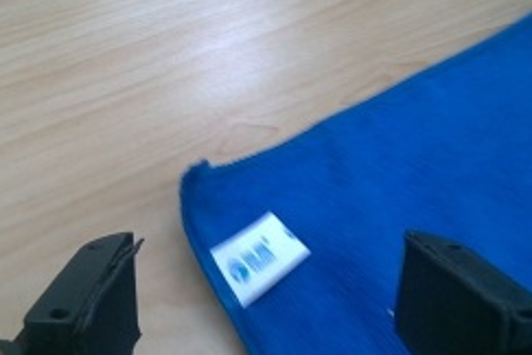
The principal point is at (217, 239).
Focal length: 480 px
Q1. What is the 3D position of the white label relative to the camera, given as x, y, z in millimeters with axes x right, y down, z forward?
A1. (17, 5, 176)

